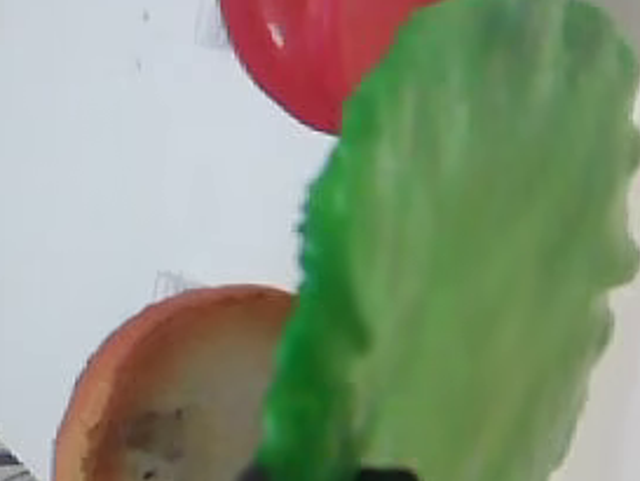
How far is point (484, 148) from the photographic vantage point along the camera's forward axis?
0.441 ft

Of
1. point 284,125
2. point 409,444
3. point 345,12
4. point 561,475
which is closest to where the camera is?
point 409,444

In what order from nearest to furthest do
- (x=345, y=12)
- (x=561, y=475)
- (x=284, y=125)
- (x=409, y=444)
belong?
(x=409, y=444) → (x=345, y=12) → (x=561, y=475) → (x=284, y=125)

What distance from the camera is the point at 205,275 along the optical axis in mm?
436

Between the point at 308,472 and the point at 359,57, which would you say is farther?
the point at 359,57

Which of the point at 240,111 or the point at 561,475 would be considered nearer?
the point at 561,475

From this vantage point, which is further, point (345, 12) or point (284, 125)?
point (284, 125)

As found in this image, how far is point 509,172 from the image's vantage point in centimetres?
13.9

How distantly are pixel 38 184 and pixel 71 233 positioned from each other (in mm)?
47

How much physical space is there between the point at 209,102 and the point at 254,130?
0.04 meters

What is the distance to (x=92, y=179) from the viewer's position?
0.52 m

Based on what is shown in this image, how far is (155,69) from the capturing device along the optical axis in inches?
18.95

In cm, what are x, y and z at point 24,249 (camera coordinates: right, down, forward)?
(-14.8, 0.5, 57.7)

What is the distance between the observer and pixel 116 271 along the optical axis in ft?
1.63

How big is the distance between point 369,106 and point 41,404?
1.522 ft

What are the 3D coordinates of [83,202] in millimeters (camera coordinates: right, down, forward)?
(-108, -17, 527)

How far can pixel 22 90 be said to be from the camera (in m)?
0.59

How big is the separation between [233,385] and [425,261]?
0.19 metres

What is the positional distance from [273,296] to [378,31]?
0.09m

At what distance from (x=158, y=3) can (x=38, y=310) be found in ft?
0.55

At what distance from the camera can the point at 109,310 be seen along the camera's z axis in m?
0.50

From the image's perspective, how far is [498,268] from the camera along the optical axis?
0.457ft

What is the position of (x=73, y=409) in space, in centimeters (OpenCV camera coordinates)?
(-6.3, 4.3, 29.2)
